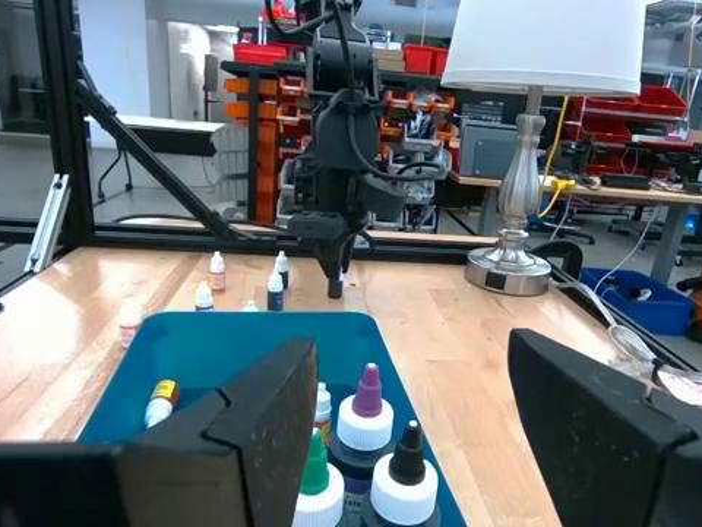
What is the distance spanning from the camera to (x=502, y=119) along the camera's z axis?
8.140 ft

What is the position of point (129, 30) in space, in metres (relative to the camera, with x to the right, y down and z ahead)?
(-2.011, -2.120, 4.358)

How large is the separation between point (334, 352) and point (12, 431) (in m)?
0.245

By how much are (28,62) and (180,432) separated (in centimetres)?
592.7

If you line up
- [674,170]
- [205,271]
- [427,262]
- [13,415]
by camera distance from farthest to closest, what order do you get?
1. [674,170]
2. [427,262]
3. [205,271]
4. [13,415]

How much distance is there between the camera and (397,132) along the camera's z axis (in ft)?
7.387

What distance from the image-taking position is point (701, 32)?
424.9cm

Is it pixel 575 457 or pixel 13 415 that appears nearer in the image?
pixel 575 457

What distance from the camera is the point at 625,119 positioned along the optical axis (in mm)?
3235

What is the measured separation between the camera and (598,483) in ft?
0.232

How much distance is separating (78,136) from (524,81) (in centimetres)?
61.0

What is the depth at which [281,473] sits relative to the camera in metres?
0.074

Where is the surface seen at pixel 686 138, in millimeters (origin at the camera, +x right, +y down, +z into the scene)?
(2209, -823, 3019)

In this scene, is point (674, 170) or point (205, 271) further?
point (674, 170)

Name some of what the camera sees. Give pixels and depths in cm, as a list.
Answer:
- orange label (163,398): 36.2 cm

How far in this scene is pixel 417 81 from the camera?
212.3cm

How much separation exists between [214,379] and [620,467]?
38.2 centimetres

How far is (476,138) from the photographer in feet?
7.121
